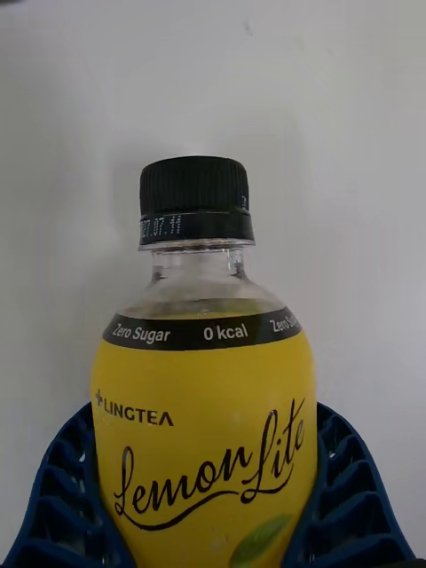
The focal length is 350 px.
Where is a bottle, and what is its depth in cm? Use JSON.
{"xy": [204, 413], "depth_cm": 7.6}
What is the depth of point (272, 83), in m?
0.149
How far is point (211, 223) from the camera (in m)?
0.092
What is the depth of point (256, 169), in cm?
14.7
